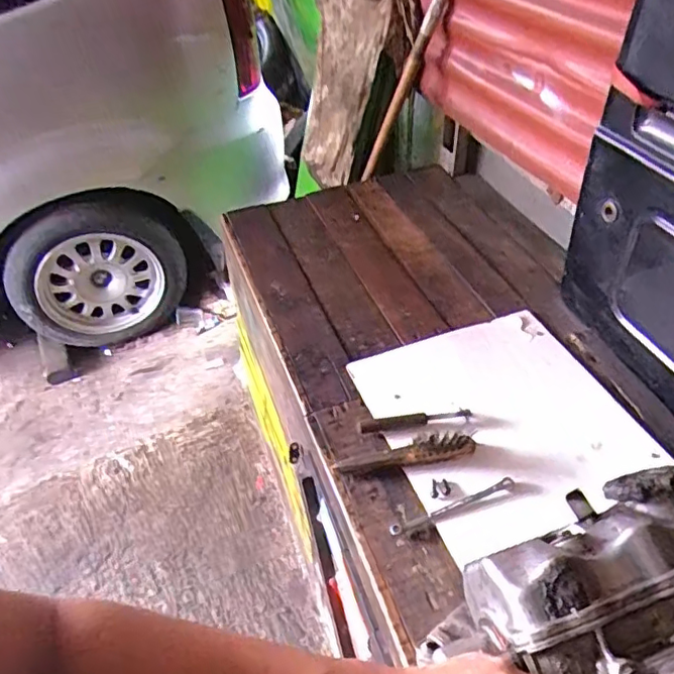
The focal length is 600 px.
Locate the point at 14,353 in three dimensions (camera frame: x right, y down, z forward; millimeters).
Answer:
(-1076, 56, 2006)

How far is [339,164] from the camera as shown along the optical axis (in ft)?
5.51

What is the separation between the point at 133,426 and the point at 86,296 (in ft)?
1.41

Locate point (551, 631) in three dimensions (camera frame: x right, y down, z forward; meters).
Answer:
(0.147, 0.202, 0.412)

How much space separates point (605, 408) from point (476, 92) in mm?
747

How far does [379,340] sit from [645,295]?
0.43 m

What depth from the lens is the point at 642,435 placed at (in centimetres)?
91.8

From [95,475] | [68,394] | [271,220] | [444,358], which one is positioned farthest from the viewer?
[68,394]

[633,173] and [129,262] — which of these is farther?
[129,262]

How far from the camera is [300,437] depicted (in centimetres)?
106.4

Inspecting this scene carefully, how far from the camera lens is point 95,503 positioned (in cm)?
151.9

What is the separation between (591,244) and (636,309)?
0.13 meters

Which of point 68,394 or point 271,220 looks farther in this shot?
point 68,394

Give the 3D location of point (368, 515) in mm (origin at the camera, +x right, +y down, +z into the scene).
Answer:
(43, 241, 813)

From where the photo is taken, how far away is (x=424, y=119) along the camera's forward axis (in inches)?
72.00

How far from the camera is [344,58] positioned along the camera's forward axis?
1.54m

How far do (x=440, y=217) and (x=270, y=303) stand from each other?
39.4cm

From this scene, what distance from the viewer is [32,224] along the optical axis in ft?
5.16

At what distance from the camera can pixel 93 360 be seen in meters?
2.02

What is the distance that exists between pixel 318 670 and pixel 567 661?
0.561ft

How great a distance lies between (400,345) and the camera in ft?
3.38

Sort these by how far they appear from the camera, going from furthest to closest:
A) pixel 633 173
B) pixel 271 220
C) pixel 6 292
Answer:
pixel 6 292, pixel 271 220, pixel 633 173

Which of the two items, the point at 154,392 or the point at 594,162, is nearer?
the point at 594,162
